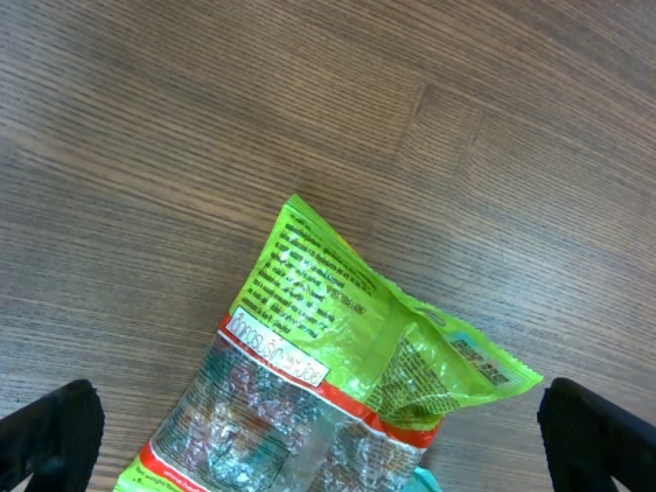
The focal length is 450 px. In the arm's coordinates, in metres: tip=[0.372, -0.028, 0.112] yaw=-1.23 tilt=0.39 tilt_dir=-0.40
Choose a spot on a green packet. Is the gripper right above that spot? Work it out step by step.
Green packet: at (342, 364)
Where the gripper would land: (256, 280)
Gap right in the image ≈ 0.033 m
Gap up in the image ≈ -0.033 m
Image right, in the arm's axes = (cos(yaw), sin(yaw)) = (cos(-1.23), sin(-1.23)) = (0.334, -0.942)
Image up, in the arm's axes = (-sin(yaw), cos(yaw)) = (0.942, 0.334)
Move = gap right * image right + gap up * image up = 0.033 * (0.334, -0.942) + (-0.033) * (0.942, 0.334) = (-0.020, -0.042) m
Goal = tip + move = (0.372, -0.028) + (-0.020, -0.042) = (0.352, -0.070) m
Length of the move = sqrt((-0.020)^2 + (-0.042)^2) = 0.047 m
Lined up (within 0.02 m)? 0.047 >= 0.02, so no
